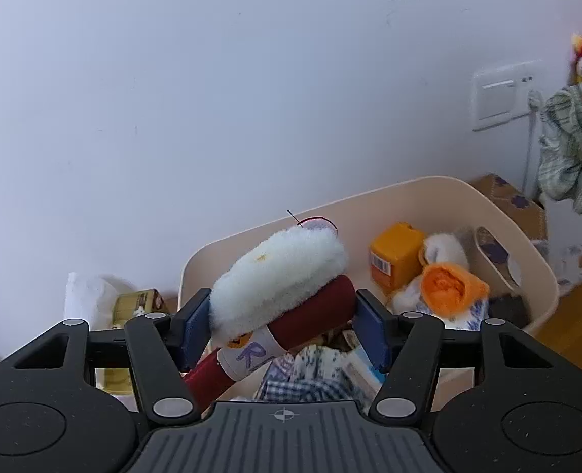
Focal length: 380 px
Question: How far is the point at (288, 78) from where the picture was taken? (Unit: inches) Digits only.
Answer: 14.2

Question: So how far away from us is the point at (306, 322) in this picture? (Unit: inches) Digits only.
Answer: 5.2

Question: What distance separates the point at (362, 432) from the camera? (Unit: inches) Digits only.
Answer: 2.3

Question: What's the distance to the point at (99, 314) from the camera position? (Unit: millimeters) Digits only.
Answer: 384

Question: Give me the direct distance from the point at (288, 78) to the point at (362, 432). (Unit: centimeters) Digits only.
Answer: 36.0

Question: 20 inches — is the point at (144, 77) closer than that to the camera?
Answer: Yes

